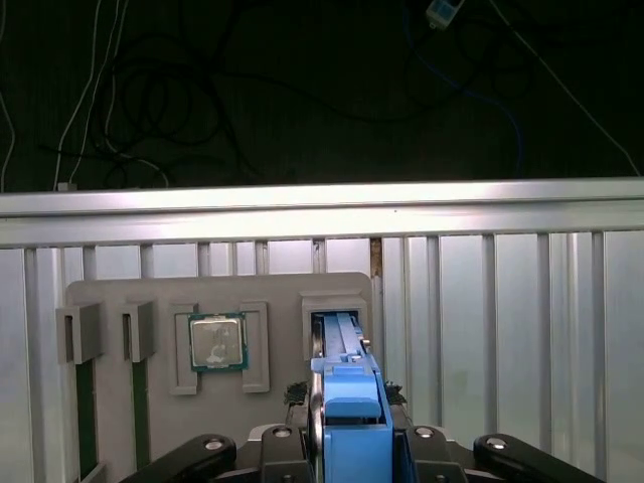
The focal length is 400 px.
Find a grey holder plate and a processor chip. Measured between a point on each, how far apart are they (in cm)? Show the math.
Grey holder plate: at (273, 292), depth ≈ 26.8 cm
Processor chip: at (217, 341), depth ≈ 25.6 cm
Difference in the image plane ≈ 4.6 cm
Depth difference = 26.8 - 25.6 = 1.2 cm
Distance = √(difference in the image plane² + depth difference²) = √(4.6² + 1.2²) = 4.8 cm
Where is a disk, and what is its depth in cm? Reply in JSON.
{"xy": [349, 400], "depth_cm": 12.4}
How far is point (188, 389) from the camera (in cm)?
25.7
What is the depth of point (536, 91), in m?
1.111
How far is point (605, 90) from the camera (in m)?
1.117
